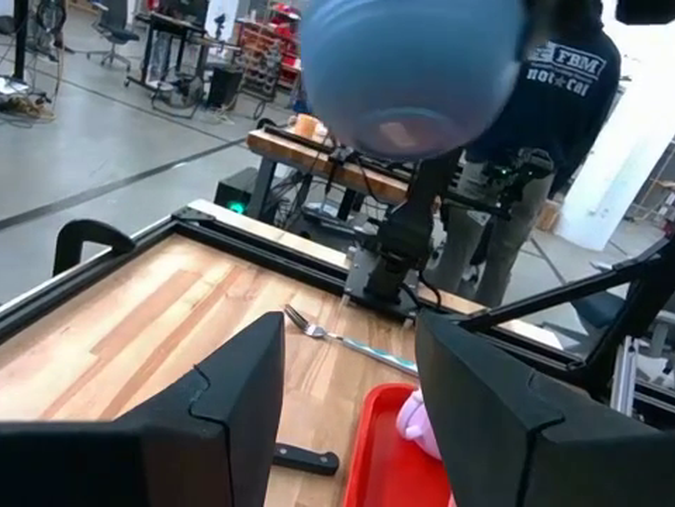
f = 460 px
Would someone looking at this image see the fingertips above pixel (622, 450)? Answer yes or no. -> Yes.
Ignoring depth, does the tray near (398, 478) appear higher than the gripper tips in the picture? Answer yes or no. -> No.
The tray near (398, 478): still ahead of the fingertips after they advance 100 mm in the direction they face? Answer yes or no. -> Yes
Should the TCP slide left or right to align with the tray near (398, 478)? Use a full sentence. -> To line up with the tray near (398, 478), the gripper must shift right.
